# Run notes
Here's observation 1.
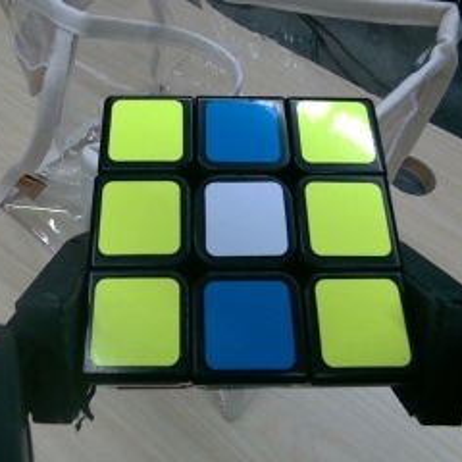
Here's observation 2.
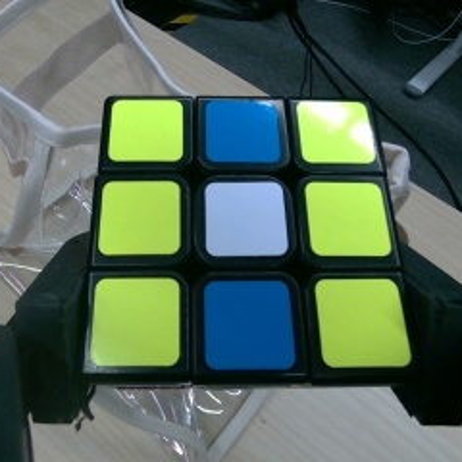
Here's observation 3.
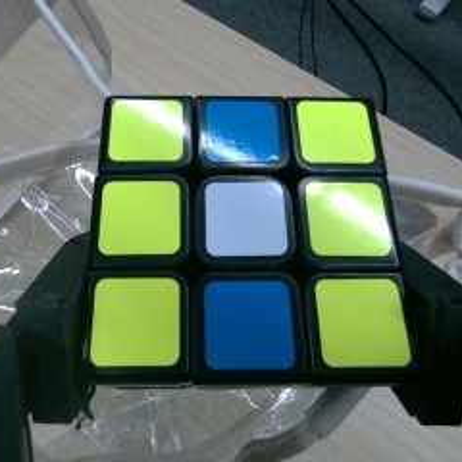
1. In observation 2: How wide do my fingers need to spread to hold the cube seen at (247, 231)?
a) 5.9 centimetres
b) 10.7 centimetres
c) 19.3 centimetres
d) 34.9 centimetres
a
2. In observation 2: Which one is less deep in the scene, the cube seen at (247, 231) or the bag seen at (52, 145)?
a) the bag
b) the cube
b
